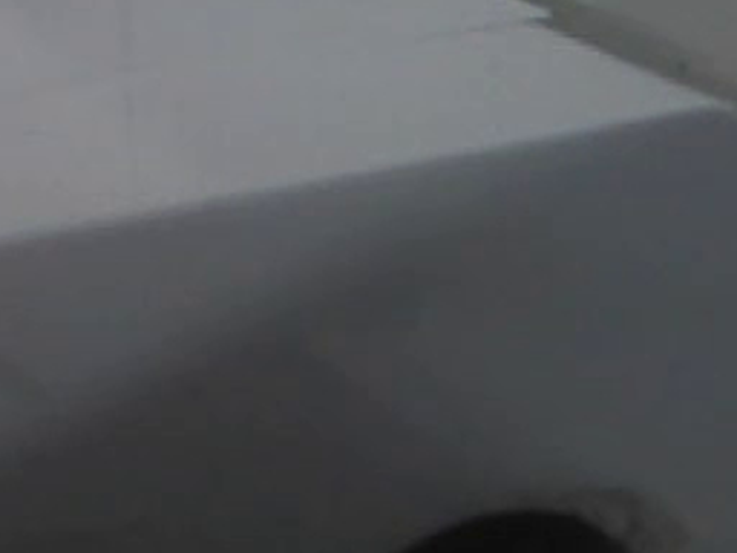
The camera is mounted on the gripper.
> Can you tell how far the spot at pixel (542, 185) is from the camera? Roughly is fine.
10cm
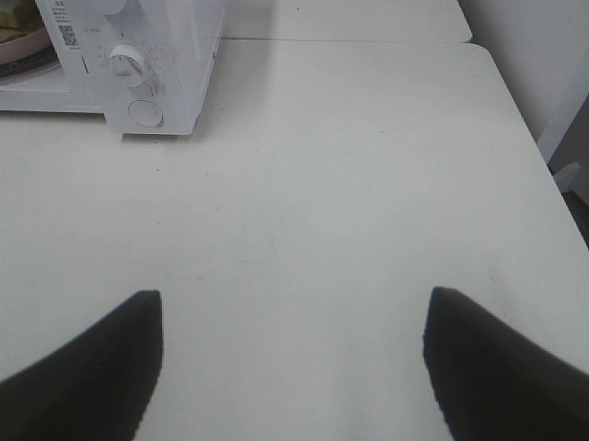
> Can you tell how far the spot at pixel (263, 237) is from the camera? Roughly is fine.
44cm
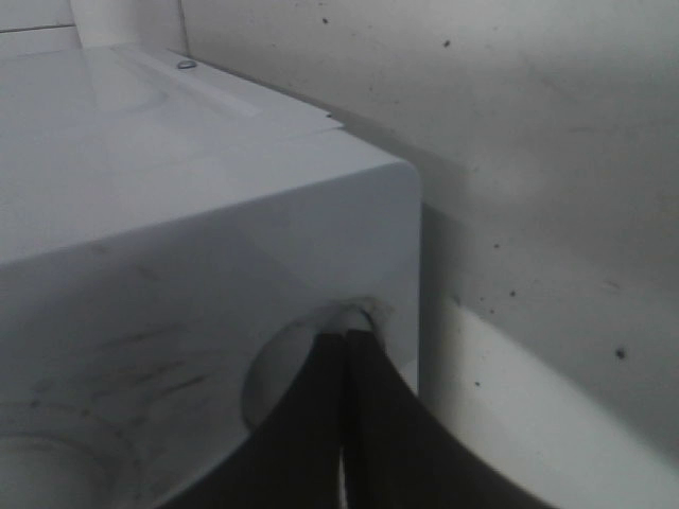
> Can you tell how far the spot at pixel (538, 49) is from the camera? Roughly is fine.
10cm
